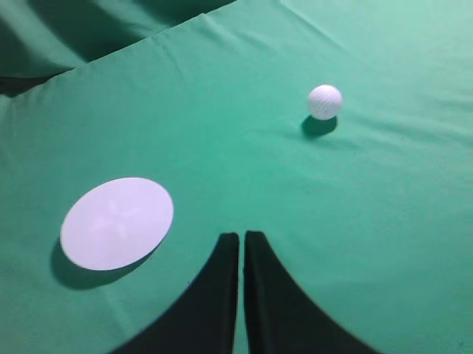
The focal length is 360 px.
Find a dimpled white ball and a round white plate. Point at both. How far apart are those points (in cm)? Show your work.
Dimpled white ball: pixel (324, 99), depth: about 41.0 cm
Round white plate: pixel (120, 220), depth: about 39.4 cm
Gap across the image: about 26.1 cm
Depth gap = 41.0 - 39.4 = 1.6 cm
Distance = sqrt(gap across the image^2 + depth gap^2) = sqrt(26.1^2 + 1.6^2) = 26.1 cm
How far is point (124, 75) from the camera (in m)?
0.622
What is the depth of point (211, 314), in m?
0.072
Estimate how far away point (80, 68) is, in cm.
67.6
